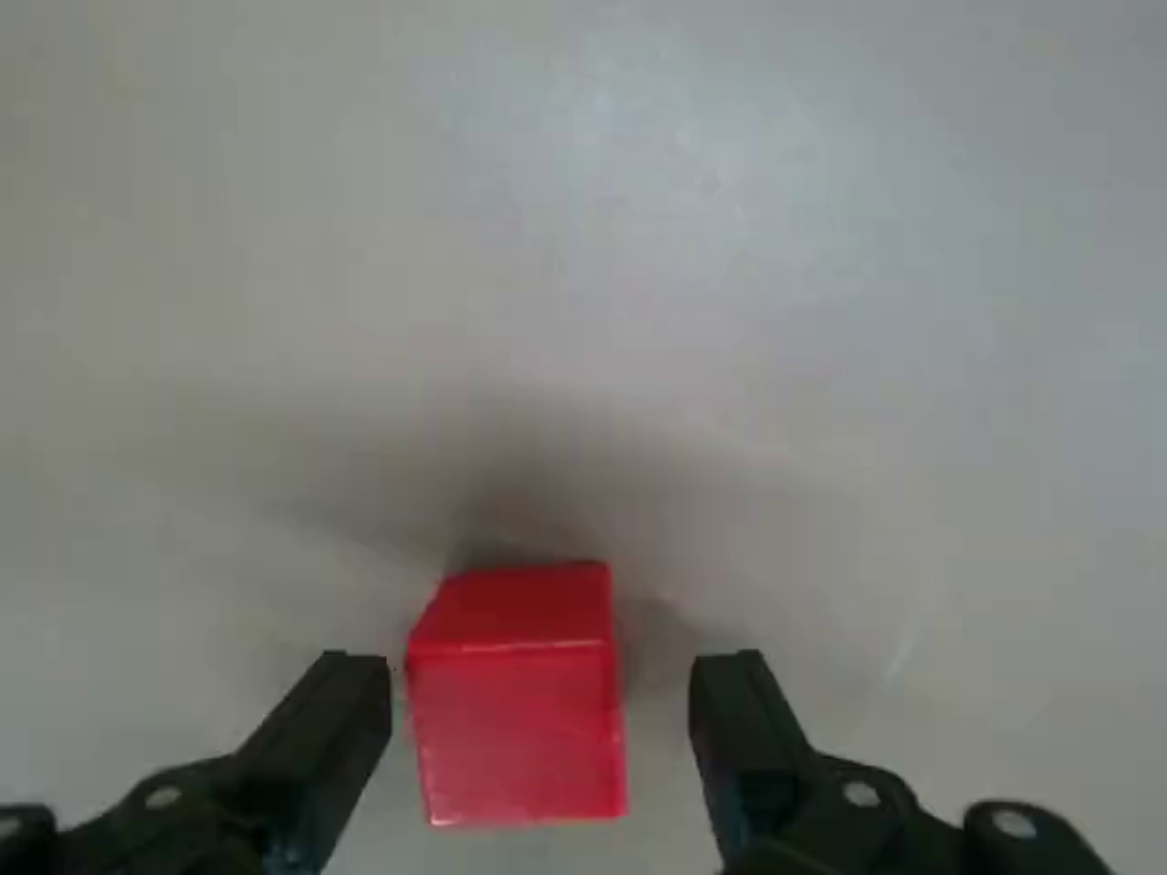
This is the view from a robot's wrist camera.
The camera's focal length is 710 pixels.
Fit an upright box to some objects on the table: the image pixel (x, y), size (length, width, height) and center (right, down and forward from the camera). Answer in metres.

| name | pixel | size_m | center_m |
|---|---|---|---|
| red cube | [513, 673] | [0.046, 0.046, 0.053] | [-0.014, 0.062, 0.182] |

